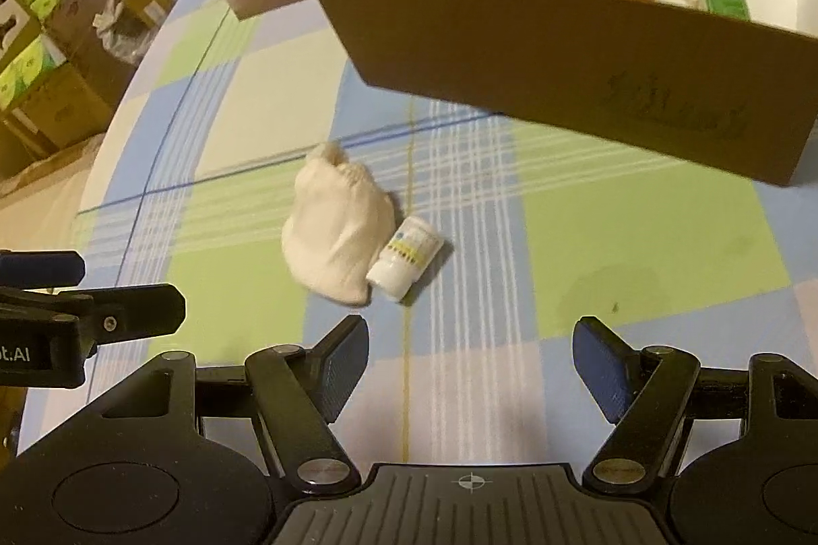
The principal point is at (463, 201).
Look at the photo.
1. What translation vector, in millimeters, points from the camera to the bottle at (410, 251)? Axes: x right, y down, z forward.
(-35, 26, 287)
